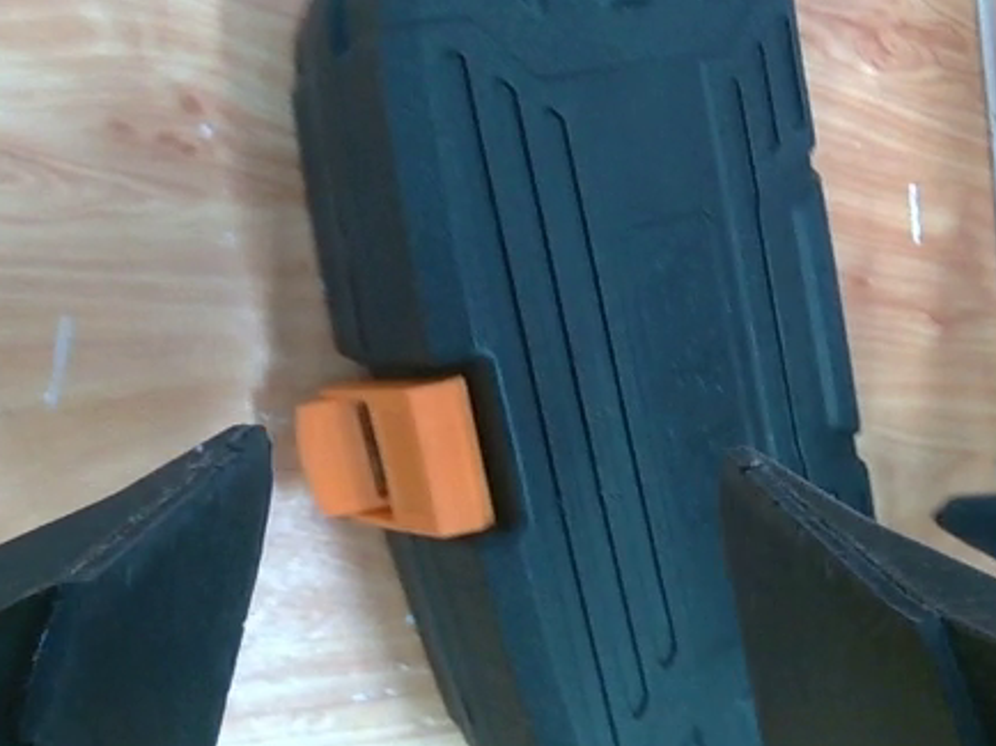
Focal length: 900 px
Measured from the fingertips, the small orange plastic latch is 2.6 inches away.
